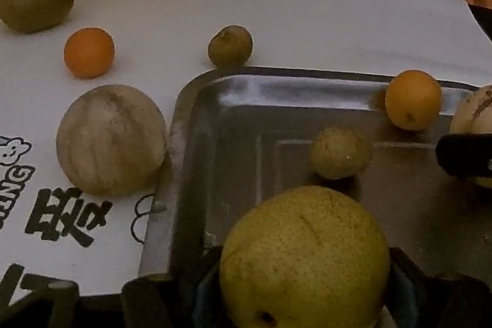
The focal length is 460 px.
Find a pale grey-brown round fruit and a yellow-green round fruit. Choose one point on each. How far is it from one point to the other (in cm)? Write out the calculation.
Pale grey-brown round fruit: pixel (340, 154), depth ~ 20.7 cm
Yellow-green round fruit: pixel (306, 259), depth ~ 11.3 cm
Gap across the image ~ 3.0 cm
Depth gap = 20.7 - 11.3 = 9.4 cm
Distance = sqrt(gap across the image**2 + depth gap**2) = sqrt(3.0**2 + 9.4**2) = 9.9 cm
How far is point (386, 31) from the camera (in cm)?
37.9
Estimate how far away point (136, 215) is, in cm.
18.4
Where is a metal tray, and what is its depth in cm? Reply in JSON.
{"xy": [244, 129], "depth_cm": 23.9}
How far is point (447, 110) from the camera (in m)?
0.276
